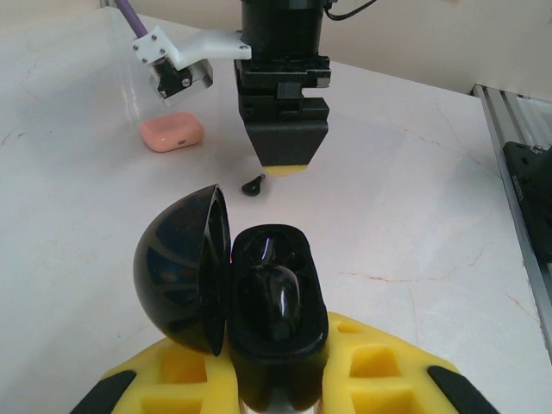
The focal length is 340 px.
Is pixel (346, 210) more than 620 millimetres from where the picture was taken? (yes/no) No
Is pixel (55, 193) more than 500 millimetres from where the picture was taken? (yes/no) No
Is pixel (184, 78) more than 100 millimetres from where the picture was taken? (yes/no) Yes
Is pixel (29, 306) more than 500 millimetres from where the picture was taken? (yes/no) No
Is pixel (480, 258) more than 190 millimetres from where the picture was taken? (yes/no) Yes
